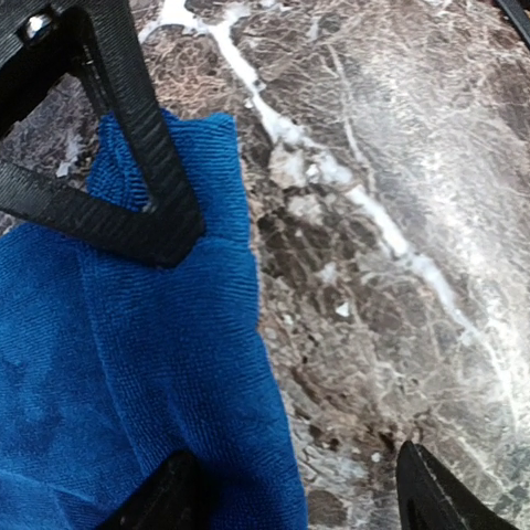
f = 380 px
to get to the blue towel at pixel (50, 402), which way does the gripper go and how far on each axis
(in cm)
=> 8.4 cm left, 0.2 cm up, 1.5 cm forward
